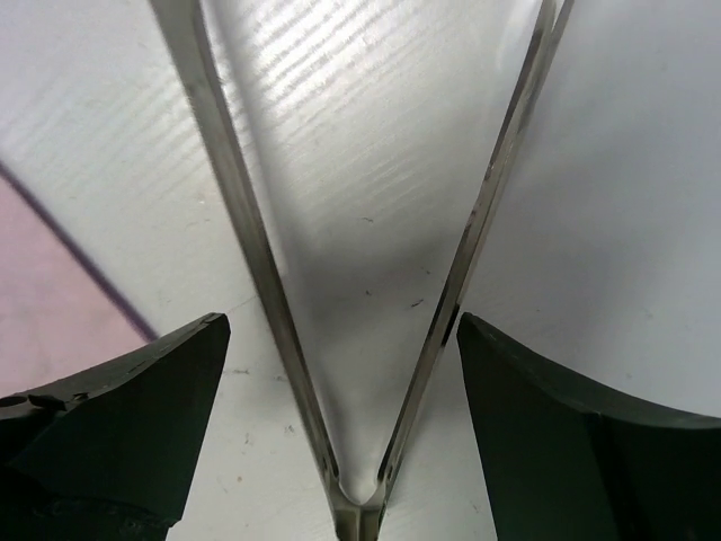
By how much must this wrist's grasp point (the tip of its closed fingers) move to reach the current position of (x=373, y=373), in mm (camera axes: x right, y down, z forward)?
(11, 23, 31)

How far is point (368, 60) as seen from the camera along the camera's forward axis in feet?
0.445

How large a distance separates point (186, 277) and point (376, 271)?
74mm

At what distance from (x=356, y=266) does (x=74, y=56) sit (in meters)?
0.117

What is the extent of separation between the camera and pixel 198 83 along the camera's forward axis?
5.63 inches

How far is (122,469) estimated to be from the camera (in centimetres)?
8.7

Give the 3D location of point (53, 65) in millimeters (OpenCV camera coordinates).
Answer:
(-102, -70, 145)

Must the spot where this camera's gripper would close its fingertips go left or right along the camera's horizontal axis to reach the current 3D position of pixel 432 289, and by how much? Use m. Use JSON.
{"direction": "right", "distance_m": 0.033}

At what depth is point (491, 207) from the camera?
15.0cm

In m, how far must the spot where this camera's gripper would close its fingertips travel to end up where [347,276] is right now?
0.023

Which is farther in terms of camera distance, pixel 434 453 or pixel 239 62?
pixel 434 453

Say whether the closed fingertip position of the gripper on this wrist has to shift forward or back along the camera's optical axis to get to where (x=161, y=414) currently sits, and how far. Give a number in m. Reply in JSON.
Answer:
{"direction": "back", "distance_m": 0.046}

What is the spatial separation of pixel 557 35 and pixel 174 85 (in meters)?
0.120

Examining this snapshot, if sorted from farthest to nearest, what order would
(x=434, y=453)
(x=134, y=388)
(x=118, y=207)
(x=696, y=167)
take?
(x=434, y=453)
(x=118, y=207)
(x=696, y=167)
(x=134, y=388)

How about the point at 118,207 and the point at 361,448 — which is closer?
the point at 118,207

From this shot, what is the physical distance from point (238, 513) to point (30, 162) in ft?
0.598

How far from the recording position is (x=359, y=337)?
6.87 inches

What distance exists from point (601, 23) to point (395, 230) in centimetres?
8.6

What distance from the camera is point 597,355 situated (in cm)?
16.8

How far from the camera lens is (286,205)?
0.156m

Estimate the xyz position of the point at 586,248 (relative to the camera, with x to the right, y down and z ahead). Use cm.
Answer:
(7.8, -1.0, 15.2)

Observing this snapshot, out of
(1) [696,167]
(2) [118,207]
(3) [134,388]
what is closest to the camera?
(3) [134,388]

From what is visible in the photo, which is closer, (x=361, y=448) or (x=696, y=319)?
(x=696, y=319)

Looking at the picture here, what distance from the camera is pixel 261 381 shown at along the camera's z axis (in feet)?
0.615

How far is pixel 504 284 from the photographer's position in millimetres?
160

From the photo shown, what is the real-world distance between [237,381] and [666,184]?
0.176m

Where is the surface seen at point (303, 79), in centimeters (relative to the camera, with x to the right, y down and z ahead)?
(-1.8, -6.3, 14.0)
